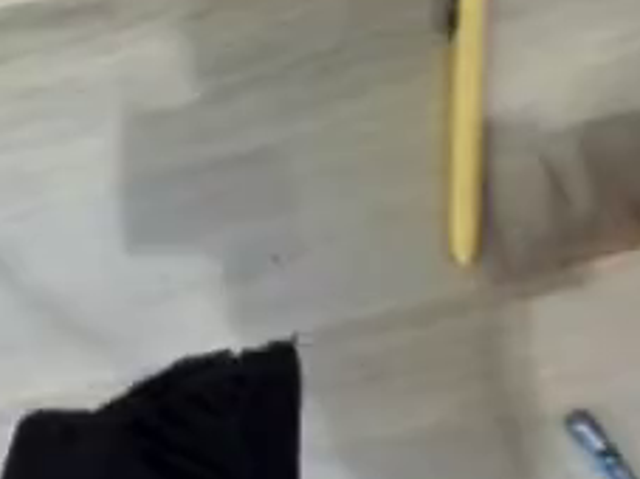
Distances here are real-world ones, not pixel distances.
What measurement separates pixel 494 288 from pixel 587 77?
8.3 cm

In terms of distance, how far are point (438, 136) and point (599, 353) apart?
10.6 cm

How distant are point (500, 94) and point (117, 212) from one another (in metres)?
0.143

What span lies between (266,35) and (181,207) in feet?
0.222

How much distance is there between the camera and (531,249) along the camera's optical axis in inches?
15.07

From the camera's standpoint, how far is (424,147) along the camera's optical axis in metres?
0.371

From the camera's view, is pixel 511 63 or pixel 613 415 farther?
pixel 613 415

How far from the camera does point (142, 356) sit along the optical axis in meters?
0.382

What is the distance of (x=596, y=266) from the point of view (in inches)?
15.19

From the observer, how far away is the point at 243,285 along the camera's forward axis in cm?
37.9

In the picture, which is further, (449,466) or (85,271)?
(449,466)

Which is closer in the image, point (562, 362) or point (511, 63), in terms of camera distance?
point (511, 63)

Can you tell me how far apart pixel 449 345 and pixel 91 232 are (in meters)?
0.140

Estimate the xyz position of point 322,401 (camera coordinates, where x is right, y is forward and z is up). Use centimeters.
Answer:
(0.1, 39.1, -6.2)

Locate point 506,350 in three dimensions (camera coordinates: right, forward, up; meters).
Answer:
(0.071, 0.391, -0.043)

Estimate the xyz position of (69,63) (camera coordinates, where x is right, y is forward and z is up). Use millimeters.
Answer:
(-86, 356, 60)

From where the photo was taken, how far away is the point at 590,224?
0.382 metres

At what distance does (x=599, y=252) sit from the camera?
38.4cm

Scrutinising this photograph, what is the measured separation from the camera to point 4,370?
1.247 feet

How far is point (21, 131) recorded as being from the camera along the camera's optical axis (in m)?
0.360
